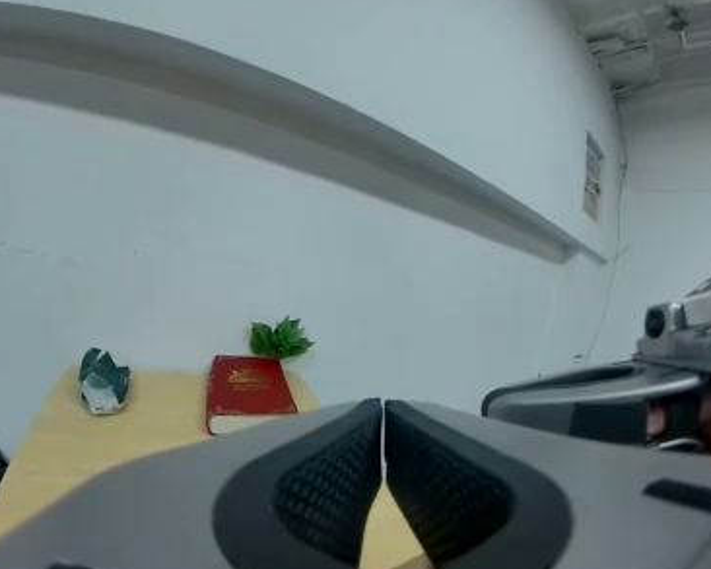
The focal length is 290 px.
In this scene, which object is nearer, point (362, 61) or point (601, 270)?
point (362, 61)

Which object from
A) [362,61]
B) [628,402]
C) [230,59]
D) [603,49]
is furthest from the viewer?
[603,49]

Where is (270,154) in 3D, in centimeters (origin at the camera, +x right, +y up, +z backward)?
(-23.6, 35.1, -74.5)

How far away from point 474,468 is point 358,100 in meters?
0.799

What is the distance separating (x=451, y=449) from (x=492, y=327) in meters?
1.501

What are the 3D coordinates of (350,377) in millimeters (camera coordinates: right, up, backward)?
(-19, -326, -1011)

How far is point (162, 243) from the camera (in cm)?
65.9

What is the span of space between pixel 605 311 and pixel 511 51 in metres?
2.178

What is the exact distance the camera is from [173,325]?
70.5cm

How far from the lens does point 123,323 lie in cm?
64.1

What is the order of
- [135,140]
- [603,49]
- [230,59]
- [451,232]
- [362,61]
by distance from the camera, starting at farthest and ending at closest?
[603,49], [451,232], [362,61], [135,140], [230,59]

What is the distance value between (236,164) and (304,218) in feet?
0.783

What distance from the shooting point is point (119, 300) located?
629mm

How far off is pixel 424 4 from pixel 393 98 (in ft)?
1.389

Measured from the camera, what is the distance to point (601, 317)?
2028mm

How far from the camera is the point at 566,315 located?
1.831 meters

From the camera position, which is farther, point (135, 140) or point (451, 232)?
point (451, 232)

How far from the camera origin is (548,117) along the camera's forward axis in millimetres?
1181

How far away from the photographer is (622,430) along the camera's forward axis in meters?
0.094

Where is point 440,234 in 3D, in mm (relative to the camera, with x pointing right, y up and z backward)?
(330, 196, -1102)

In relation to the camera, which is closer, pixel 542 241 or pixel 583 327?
pixel 542 241

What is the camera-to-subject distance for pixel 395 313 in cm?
105.9

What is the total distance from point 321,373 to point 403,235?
546 mm
